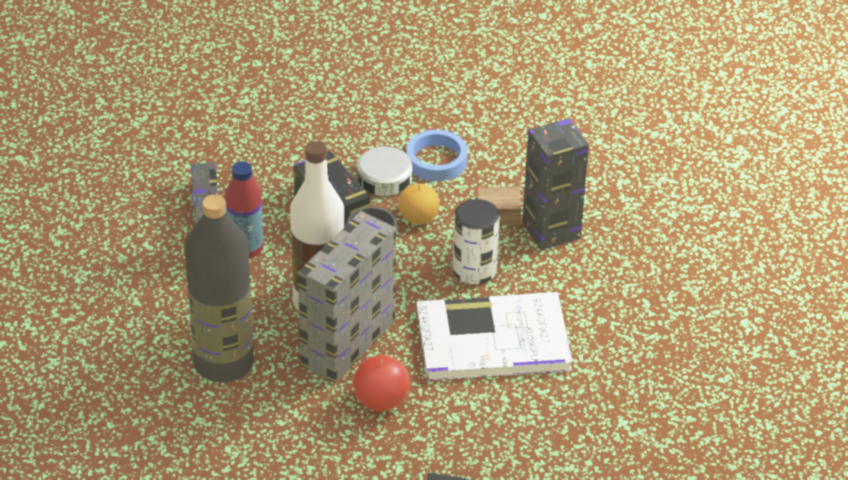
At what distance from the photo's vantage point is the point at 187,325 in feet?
11.196

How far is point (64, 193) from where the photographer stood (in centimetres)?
361.5

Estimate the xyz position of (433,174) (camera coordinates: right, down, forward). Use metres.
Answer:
(0.015, -0.103, 3.642)

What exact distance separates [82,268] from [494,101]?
0.747 meters

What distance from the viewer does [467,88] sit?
3818mm

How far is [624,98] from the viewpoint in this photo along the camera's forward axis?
3.806 meters

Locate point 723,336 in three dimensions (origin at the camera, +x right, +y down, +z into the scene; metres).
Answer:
(0.440, 0.142, 3.416)

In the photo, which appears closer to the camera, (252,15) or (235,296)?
(235,296)

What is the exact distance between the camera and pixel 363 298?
10.818 ft

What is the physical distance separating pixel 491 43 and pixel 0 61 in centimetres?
81.7

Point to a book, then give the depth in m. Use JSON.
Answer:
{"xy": [493, 336], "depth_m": 3.381}

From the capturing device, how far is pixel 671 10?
3.978 metres

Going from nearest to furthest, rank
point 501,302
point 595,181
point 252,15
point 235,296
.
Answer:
point 235,296 → point 501,302 → point 595,181 → point 252,15

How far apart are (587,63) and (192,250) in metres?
0.959

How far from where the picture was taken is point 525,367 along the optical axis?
10.980ft

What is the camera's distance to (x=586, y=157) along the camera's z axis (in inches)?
135.62

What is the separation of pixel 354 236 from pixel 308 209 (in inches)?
3.04

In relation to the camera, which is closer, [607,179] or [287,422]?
[287,422]
